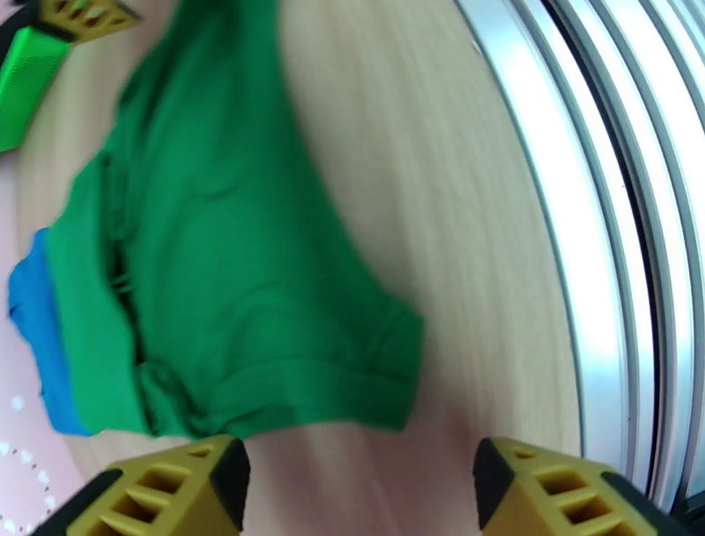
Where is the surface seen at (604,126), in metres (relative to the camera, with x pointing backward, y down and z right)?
(-0.107, -0.057, 0.094)

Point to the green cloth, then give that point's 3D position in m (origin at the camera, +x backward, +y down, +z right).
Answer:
(237, 247), at (-0.172, -0.014, -0.058)

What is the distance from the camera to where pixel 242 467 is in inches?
3.49

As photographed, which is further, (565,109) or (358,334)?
(358,334)

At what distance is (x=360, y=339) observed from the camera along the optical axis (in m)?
0.151

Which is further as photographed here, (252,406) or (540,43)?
(252,406)

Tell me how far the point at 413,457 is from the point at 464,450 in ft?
0.079

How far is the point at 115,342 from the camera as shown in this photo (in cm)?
20.7

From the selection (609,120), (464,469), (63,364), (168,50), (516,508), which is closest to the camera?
(516,508)

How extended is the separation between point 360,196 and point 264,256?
0.053 m

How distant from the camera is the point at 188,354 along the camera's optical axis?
7.78 inches

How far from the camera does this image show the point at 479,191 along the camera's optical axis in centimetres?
12.7

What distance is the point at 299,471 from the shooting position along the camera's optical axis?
180mm

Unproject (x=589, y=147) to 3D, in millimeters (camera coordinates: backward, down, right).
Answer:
(-109, -47, 86)

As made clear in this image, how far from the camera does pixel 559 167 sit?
0.375 feet

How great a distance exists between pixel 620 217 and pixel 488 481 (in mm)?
101

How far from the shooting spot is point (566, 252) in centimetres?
11.8
